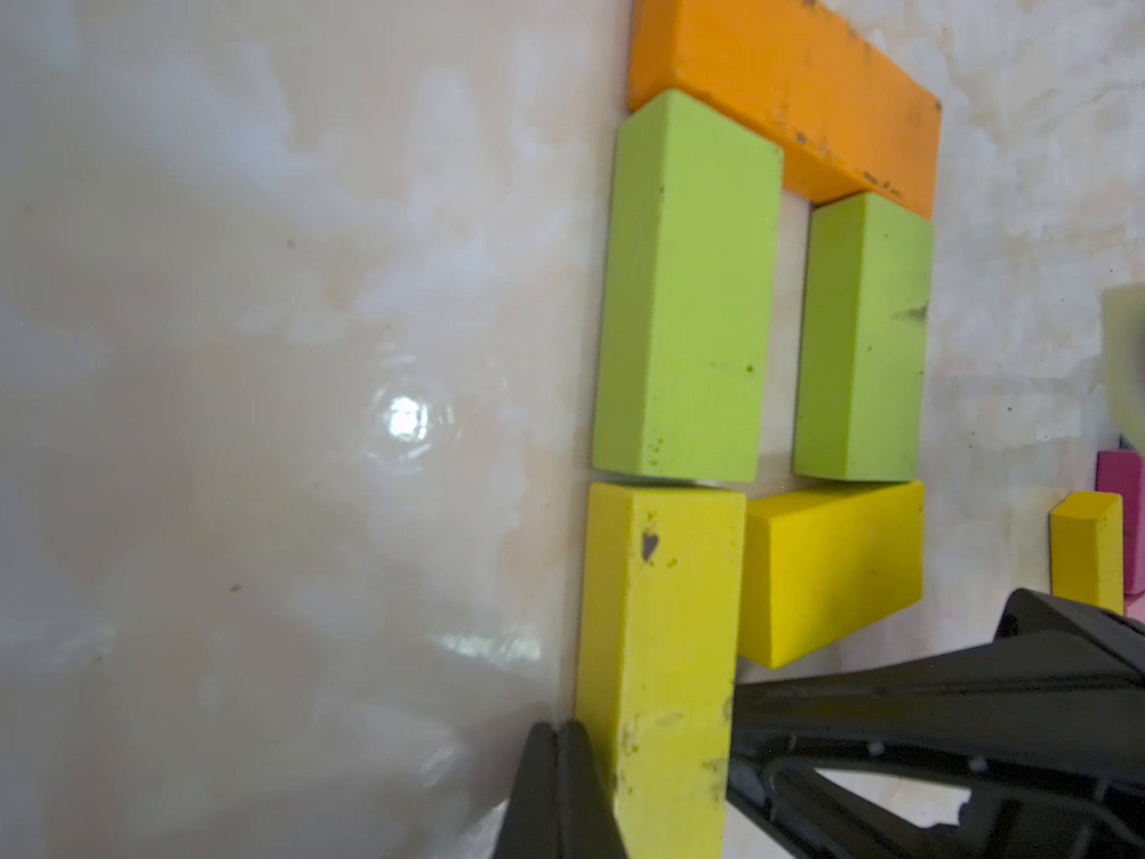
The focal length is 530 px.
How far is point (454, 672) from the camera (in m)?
0.088
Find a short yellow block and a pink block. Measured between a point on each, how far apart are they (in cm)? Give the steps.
Short yellow block: pixel (1088, 517), depth ≈ 20.8 cm
Pink block: pixel (1124, 475), depth ≈ 23.6 cm
Offset in the image plane ≈ 4.7 cm
Depth offset = 23.6 − 20.8 = 2.8 cm
Total distance = √(offset in the image plane² + depth offset²) = √(4.7² + 2.8²) = 5.5 cm
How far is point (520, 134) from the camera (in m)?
0.088
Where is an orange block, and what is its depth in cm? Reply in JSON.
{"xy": [763, 56], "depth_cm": 9.7}
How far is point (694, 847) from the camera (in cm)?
9.4
